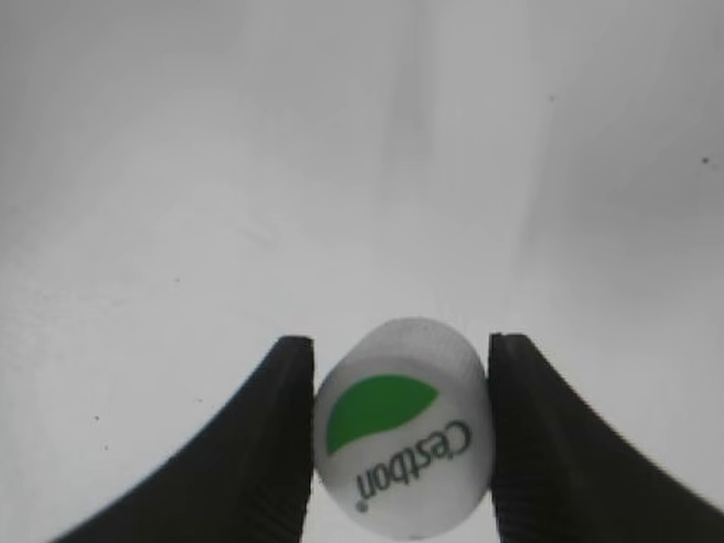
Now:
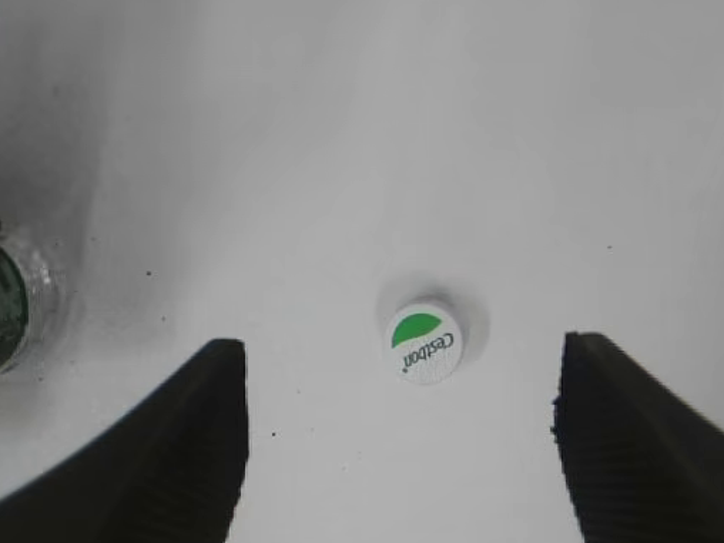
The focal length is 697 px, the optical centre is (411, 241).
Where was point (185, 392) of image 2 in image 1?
on the gripper
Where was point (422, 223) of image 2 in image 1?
[402, 149]
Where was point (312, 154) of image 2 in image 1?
[204, 33]
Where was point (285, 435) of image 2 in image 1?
hidden
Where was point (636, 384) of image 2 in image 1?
on the gripper
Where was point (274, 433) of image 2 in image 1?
hidden
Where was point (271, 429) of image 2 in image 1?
hidden
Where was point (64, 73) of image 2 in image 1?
out of view
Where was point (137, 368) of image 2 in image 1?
out of view
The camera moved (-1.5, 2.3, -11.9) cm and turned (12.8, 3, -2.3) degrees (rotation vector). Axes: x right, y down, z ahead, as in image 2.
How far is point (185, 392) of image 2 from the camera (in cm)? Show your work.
In image 1: it moves with the camera, so can't triangulate
Depth ~ 9.6 cm
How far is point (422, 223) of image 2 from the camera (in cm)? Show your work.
In image 1: (402, 149)
Lens distortion: small
Corrected for the turn = (402, 149) rotated by (-12.8, -3, 2.3) degrees = (366, 304)
Disparity in y = 304 - 223 = 81 px
Pixels from centre = 304 - 241 = 63 px
Depth = (focal length * move down - pixels from centre * move ahead) / disparity = (697 * 2.3 - 63 * (-11.9)) / 81 = (1603.1 - (-749.7)) / 81 = 2352.8 / 81 = 29.0 cm
